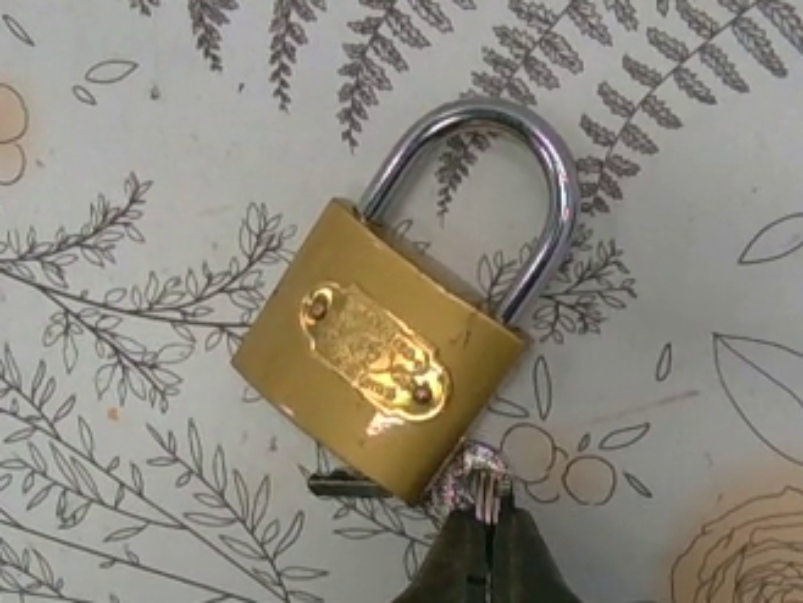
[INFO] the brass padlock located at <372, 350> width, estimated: 1.4 inches.
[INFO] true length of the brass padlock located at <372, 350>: 2.3 inches.
